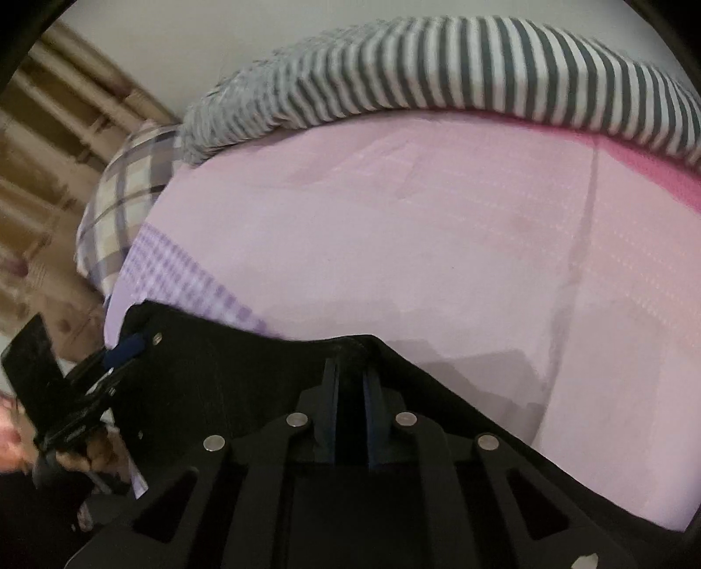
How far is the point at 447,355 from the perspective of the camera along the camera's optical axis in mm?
131

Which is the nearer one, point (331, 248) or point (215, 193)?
point (331, 248)

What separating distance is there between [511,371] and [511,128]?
0.19 metres

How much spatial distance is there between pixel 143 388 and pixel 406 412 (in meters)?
0.23

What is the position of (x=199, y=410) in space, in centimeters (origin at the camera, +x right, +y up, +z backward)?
(-10.4, -7.8, -15.5)

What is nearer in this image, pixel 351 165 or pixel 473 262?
pixel 473 262

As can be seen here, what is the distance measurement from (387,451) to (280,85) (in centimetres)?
31.5

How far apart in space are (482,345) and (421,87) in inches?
7.96

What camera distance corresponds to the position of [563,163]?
0.13 meters

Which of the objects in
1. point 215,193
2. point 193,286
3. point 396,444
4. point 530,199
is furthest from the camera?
point 215,193

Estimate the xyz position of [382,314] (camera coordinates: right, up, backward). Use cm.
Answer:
(1.9, -0.9, -15.6)

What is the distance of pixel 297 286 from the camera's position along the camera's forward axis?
192mm

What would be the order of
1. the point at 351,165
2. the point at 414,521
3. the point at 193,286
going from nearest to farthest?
1. the point at 414,521
2. the point at 351,165
3. the point at 193,286

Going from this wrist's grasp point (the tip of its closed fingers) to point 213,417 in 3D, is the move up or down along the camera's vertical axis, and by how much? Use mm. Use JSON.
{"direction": "down", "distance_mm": 43}

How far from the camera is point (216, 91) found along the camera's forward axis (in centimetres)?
28.0

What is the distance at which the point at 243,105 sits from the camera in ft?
0.82

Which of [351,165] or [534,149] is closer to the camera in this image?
[534,149]

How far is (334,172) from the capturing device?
0.724 ft

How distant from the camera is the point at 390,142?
20.6 centimetres

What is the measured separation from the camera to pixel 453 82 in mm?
148

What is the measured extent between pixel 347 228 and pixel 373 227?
21 millimetres

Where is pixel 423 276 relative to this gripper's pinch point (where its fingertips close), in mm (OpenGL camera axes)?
(42, 49, -24)

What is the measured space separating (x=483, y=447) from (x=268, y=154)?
0.34 metres

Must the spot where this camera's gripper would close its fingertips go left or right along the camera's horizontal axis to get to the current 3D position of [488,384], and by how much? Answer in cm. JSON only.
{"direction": "right", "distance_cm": 6.7}

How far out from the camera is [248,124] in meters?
0.27

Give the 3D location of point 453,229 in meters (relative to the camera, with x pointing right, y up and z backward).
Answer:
(0.064, 0.042, -0.154)

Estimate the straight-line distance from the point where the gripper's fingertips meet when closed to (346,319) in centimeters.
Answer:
4.3
